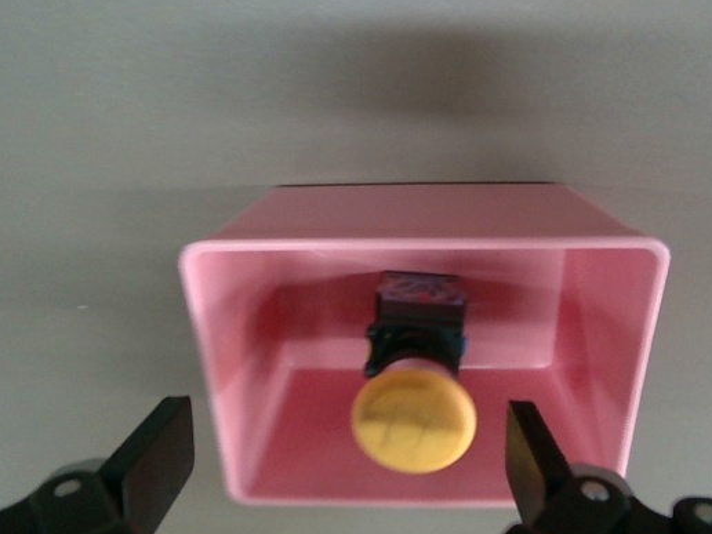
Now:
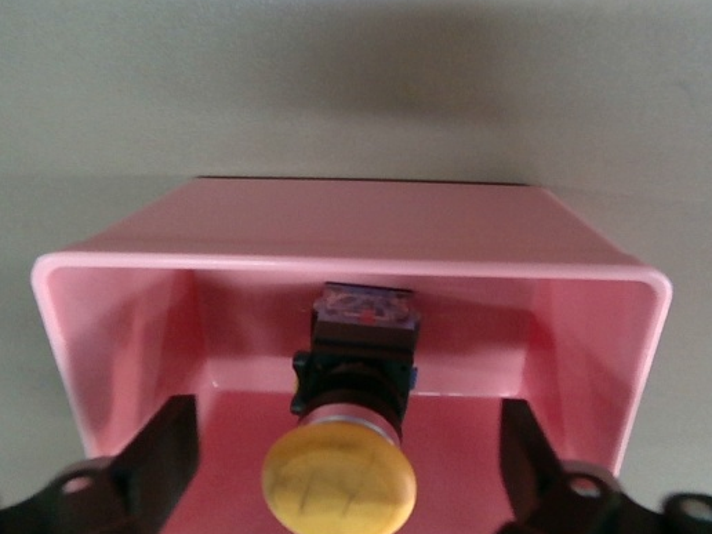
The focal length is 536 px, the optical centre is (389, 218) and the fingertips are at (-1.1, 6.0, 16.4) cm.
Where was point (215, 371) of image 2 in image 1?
[291, 352]
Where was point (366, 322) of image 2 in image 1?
[422, 300]
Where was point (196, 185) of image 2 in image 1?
[280, 192]
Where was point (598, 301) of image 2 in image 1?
[612, 271]
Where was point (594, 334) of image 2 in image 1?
[610, 299]
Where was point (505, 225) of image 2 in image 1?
[536, 212]
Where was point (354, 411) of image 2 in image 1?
[421, 363]
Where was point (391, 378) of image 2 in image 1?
[447, 343]
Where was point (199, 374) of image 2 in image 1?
[278, 354]
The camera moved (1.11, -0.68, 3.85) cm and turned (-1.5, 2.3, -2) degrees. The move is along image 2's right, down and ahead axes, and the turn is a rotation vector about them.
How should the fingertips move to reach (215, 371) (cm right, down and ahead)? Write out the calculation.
Match in image 1: (291, 352)
Lens distortion: small
With the camera's turn undone = (291, 352) rotated by (1.5, -2.3, 2) degrees = (265, 334)
Disparity in x = 265 - 215 = 50 px
Pixels from centre = 265 - 389 = -124 px
Depth = (focal length · move right - pixels from centre · move ahead) / disparity = (536 · 1.11 - (-124) · 3.85) / 50 = (594.96 - (-477.4)) / 50 = 1072.36 / 50 = 21.4 cm
Right of the camera = (x - centre x) · depth / focal length = (215 - 389) · 21.4 / 536 = -6.9 cm
Down from the camera = (y - centre y) · depth / focal length = (371 - 218) · 21.4 / 536 = 6.1 cm
From the fingertips = (right, down, depth) - fingertips = (-6.9, 6.1, 21.4) - (-1.1, 6.0, 16.4) = (-5.8, 0.1, 5.0) cm
Is that point where the fingertips would close? no
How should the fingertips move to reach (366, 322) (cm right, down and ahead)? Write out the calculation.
Match in image 1: (422, 300)
Lens distortion: small
With the camera's turn undone = (422, 300) rotated by (1.5, -2.3, 2) degrees = (398, 286)
Disparity in y = 286 - 322 = -36 px
Pixels from centre = 286 - 218 = 68 px
Depth = (focal length · move down - pixels from centre · move ahead) / disparity = (536 · (-0.68) - 68 · 3.85) / (-36) = (-364.48 - 261.8) / (-36) = -626.28 / (-36) = 17.4 cm
Right of the camera = (x - centre x) · depth / focal length = (366 - 389) · 17.4 / 536 = -0.7 cm
Down from the camera = (y - centre y) · depth / focal length = (322 - 218) · 17.4 / 536 = 3.4 cm
From the fingertips = (right, down, depth) - fingertips = (-0.7, 3.4, 17.4) - (-1.1, 6.0, 16.4) = (0.4, -2.6, 1.0) cm
Is that point where the fingertips would close? no
